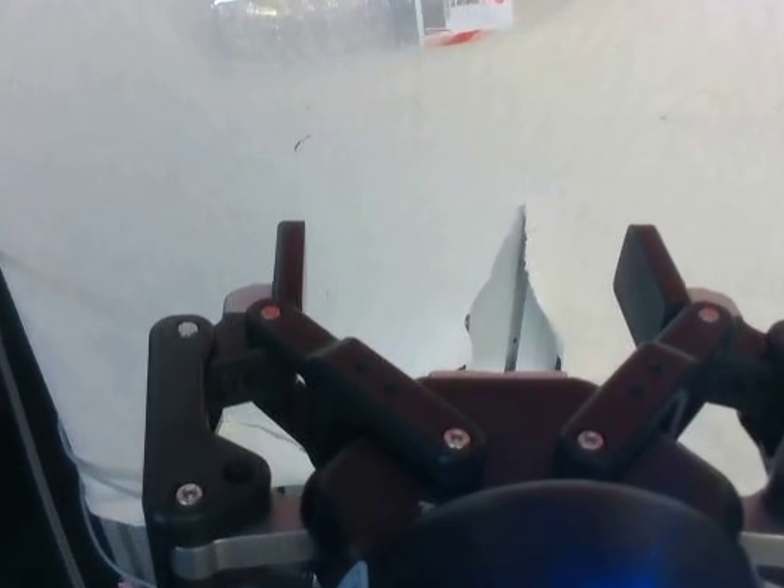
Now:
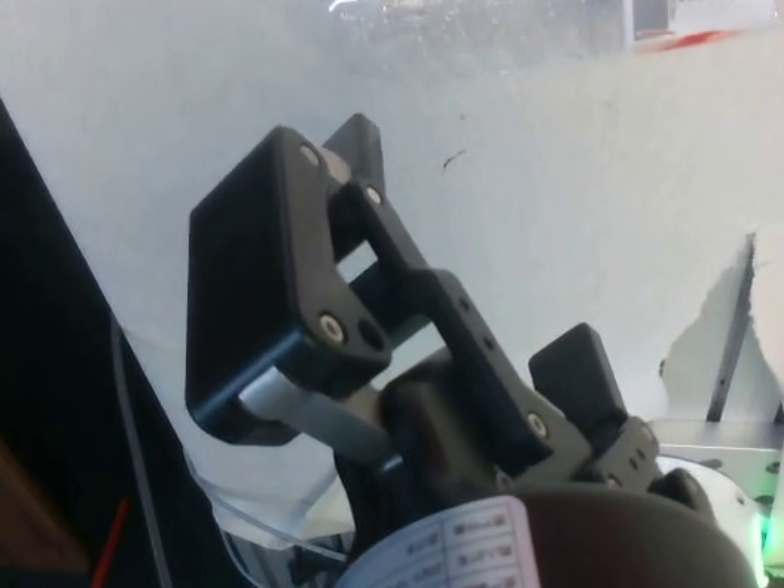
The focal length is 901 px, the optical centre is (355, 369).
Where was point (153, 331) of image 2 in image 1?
[44, 302]
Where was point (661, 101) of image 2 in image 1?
[451, 98]
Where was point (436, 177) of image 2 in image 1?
[289, 157]
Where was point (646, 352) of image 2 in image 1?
[454, 309]
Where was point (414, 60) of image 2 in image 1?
[270, 59]
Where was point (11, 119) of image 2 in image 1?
out of view
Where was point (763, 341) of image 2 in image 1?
[537, 292]
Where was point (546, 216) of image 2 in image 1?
[373, 191]
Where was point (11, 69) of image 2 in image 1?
out of view
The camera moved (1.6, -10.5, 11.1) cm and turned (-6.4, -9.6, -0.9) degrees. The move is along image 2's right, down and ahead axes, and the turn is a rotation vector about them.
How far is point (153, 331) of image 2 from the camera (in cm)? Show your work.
Same point in image 1: (44, 302)
Lens distortion: small
Without the rotation = (44, 302) rotated by (6.4, 9.6, 0.9) degrees = (204, 201)
Disparity in y = 201 − 331 = -130 px
Pixels from centre = 201 − 369 = -168 px
Depth = (focal length × move down − pixels from centre × move ahead) / disparity = (901 × (-10.5) − (-168) × 11.1) / (-130) = (-9460.5 − (-1864.8)) / (-130) = -7595.7 / (-130) = 58.4 cm
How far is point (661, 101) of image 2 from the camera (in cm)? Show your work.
Same point in image 1: (451, 98)
Lens distortion: small
Without the rotation = (451, 98) rotated by (6.4, 9.6, 0.9) degrees = (621, -25)
Disparity in y = -25 − 101 = -126 px
Pixels from centre = -25 − 369 = -394 px
Depth = (focal length × move down − pixels from centre × move ahead) / disparity = (901 × (-10.5) − (-394) × 11.1) / (-126) = (-9460.5 − (-4373.4)) / (-126) = -5087.1 / (-126) = 40.4 cm
